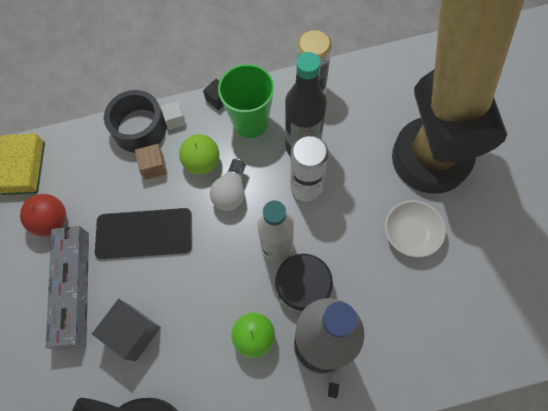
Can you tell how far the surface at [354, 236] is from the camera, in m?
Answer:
Roughly 0.786 m.
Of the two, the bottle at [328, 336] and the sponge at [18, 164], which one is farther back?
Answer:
The sponge is further away.
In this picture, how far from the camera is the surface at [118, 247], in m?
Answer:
It's roughly 0.781 m from the lens.
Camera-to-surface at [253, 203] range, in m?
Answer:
It's roughly 0.810 m from the lens.
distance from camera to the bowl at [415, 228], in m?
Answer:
The depth is 0.784 m.
